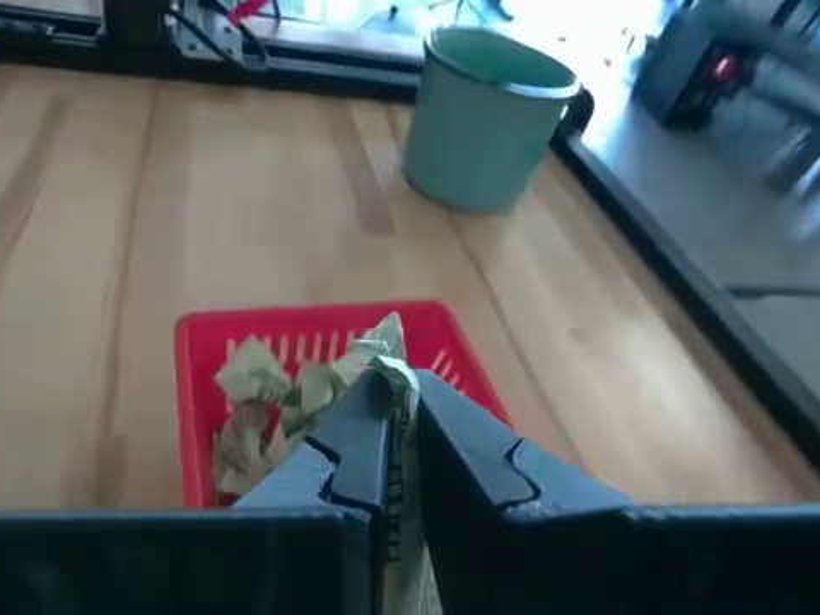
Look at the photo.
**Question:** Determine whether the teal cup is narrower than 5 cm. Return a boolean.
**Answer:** False

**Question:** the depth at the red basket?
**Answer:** 21 cm

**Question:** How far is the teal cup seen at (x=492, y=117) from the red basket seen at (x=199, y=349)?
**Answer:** 25 cm

